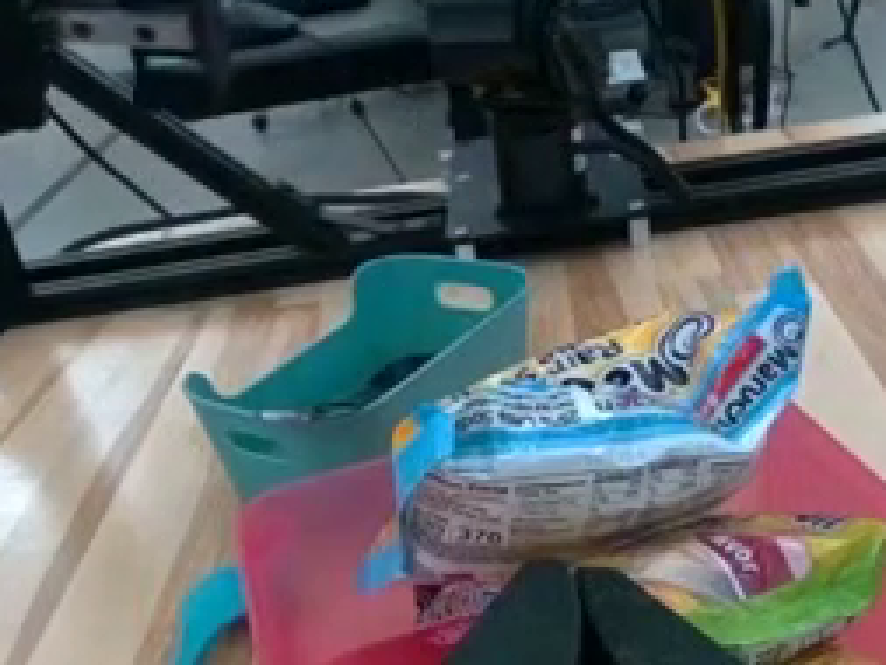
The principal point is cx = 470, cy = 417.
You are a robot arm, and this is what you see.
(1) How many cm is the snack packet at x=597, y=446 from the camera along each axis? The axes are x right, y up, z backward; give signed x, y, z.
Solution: (3.3, -0.7, -29.6)
